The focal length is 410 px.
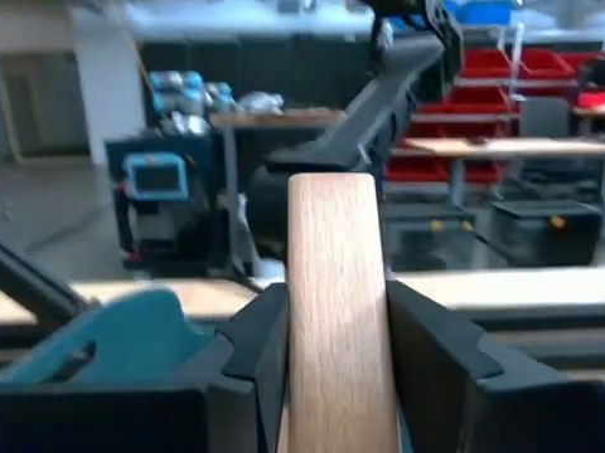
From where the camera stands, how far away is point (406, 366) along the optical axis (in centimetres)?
8.8

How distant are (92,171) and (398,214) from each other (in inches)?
172.38

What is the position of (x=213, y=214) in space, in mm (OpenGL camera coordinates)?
(-531, 71, -2417)

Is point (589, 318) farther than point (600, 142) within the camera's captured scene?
No

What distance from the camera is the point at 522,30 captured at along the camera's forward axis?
3980 millimetres

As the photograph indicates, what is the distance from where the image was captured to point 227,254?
2491 millimetres

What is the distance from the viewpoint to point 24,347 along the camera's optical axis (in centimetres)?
31.2

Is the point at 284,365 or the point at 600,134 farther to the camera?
the point at 600,134

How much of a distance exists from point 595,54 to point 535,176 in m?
1.770

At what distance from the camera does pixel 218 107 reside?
2275 millimetres

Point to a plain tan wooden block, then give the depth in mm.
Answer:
(334,302), 95 mm

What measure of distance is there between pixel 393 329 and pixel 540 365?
0.035m

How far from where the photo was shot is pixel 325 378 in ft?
0.287

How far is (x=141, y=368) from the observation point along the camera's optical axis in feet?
0.818

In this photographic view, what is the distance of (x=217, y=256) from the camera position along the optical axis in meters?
2.470

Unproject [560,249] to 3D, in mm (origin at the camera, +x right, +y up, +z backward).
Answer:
(1271, -116, -2009)

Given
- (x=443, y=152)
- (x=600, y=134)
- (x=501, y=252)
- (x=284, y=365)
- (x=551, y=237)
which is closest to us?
(x=284, y=365)

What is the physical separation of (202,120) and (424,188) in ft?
6.455
